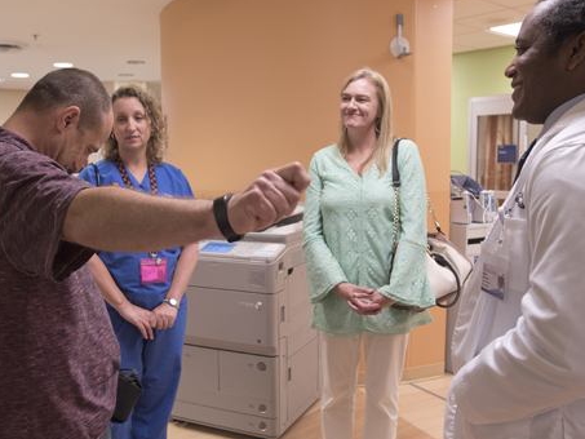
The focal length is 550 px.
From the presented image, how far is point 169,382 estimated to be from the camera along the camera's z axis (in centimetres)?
206

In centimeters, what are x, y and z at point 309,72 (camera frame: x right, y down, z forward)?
(11, -89, 338)

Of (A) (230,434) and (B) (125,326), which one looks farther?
(A) (230,434)

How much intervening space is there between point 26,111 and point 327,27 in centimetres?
247

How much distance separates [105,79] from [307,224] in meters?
7.18

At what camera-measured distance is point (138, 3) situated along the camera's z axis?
4.25 meters

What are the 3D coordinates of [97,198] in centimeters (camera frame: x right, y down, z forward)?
(-29, -3, 83)

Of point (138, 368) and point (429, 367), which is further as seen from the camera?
point (429, 367)

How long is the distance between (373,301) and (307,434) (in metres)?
1.18

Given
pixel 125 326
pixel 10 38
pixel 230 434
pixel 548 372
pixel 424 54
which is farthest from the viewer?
pixel 10 38

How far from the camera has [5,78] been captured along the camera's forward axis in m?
8.48

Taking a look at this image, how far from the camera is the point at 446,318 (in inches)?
137

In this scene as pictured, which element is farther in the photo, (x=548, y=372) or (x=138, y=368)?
(x=138, y=368)

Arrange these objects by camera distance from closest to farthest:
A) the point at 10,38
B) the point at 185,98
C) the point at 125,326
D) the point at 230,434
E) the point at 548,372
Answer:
the point at 548,372
the point at 125,326
the point at 230,434
the point at 185,98
the point at 10,38

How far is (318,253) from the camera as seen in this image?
6.52ft

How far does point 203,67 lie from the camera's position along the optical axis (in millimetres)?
3832

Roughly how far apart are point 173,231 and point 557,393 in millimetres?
642

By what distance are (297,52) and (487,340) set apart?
8.84 ft

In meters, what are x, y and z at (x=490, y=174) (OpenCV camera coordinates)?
(2.26, -0.51, 6.15)

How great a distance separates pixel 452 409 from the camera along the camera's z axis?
1.09m

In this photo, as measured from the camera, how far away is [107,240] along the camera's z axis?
2.72 feet

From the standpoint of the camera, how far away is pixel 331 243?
203 centimetres

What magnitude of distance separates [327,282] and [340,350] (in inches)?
10.8
